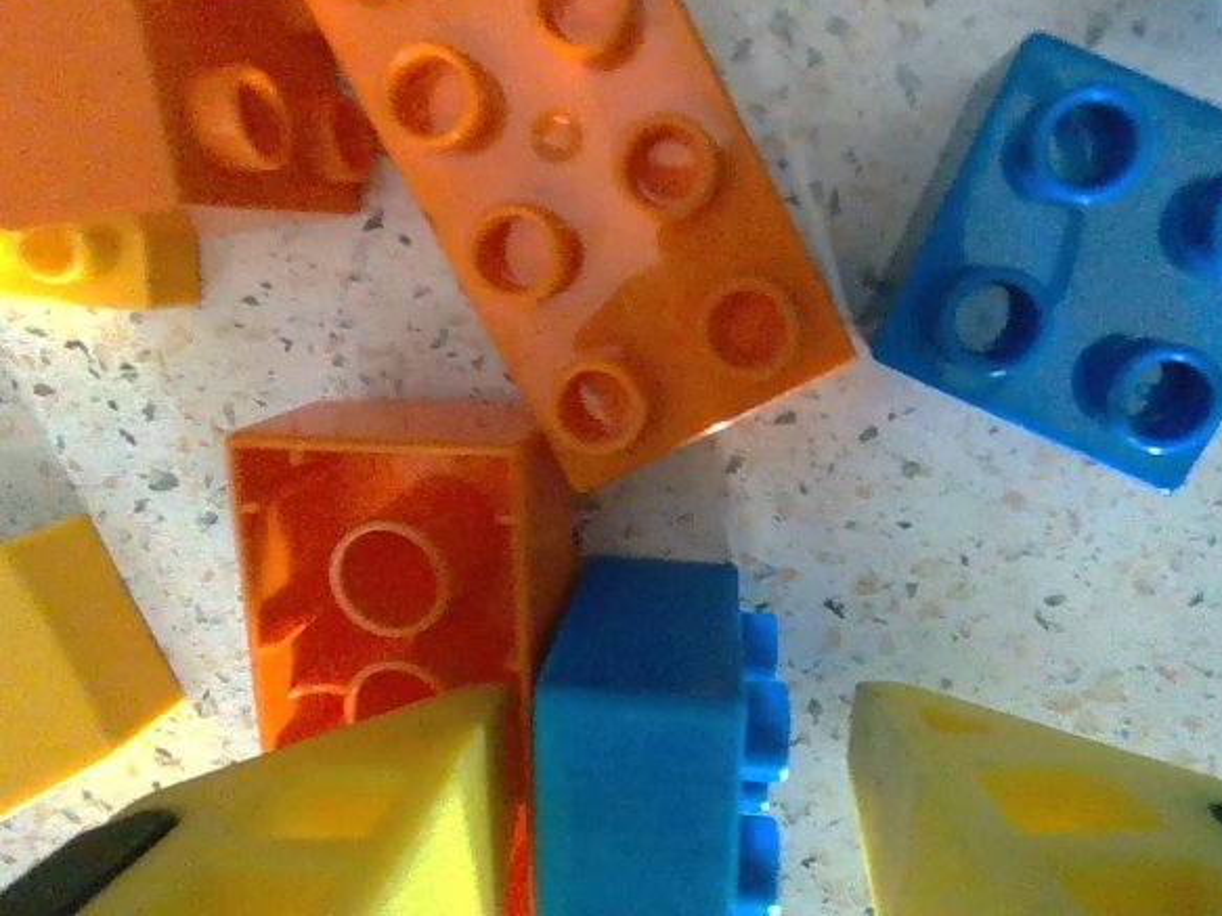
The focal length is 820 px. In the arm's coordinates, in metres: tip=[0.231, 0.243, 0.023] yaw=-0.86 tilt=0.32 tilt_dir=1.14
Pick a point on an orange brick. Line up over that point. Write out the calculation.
Orange brick: pixel (525, 57)
Spot straight below the gripper: (686, 726)
Gap right in the picture ≈ -0.013 m
Gap up in the picture ≈ 0.069 m
Picture right, in the arm's axes = (cos(yaw), sin(yaw)) = (cos(-0.86), sin(-0.86)) = (0.652, -0.758)
Picture up, in the arm's axes = (-sin(yaw), cos(yaw)) = (0.758, 0.652)
Move = gap right · picture right + gap up · picture up = -0.013 · (0.652, -0.758) + 0.069 · (0.758, 0.652) = (0.044, 0.055) m
New position = tip + move = (0.231, 0.243) + (0.044, 0.055) = (0.275, 0.298) m
Distance to move = √(0.044² + 0.055²) = 0.070 m
Lined up before the move (within 0.02 m)? 0.070 ≥ 0.02, so no
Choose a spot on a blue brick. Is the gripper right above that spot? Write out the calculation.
Blue brick: pixel (1116, 244)
Spot straight below the gripper: (686, 726)
Gap right in the picture ≈ 0.039 m
Gap up in the picture ≈ 0.052 m
Picture right, in the arm's axes = (cos(yaw), sin(yaw)) = (cos(-0.86), sin(-0.86)) = (0.652, -0.758)
Picture up, in the arm's axes = (-sin(yaw), cos(yaw)) = (0.758, 0.652)
Move = gap right · picture right + gap up · picture up = 0.039 · (0.652, -0.758) + 0.052 · (0.758, 0.652) = (0.065, 0.004) m
New position = tip + move = (0.231, 0.243) + (0.065, 0.004) = (0.296, 0.247) m
Distance to move = √(0.065² + 0.004²) = 0.065 m
Lined up (within 0.02 m)? 0.065 ≥ 0.02, so no
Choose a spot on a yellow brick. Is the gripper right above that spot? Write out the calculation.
Yellow brick: pixel (86, 675)
Spot straight below the gripper: (686, 726)
Gap right in the picture ≈ -0.080 m
Gap up in the picture ≈ -0.001 m
Picture right, in the arm's axes = (cos(yaw), sin(yaw)) = (cos(-0.86), sin(-0.86)) = (0.652, -0.758)
Picture up, in the arm's axes = (-sin(yaw), cos(yaw)) = (0.758, 0.652)
Move = gap right · picture right + gap up · picture up = -0.080 · (0.652, -0.758) + (-0.001) · (0.758, 0.652) = (-0.053, 0.060) m
New position = tip + move = (0.231, 0.243) + (-0.053, 0.060) = (0.178, 0.303) m
Distance to move = √((-0.053)² + 0.060²) = 0.080 m
Lined up (within 0.02 m)? 0.080 ≥ 0.02, so no
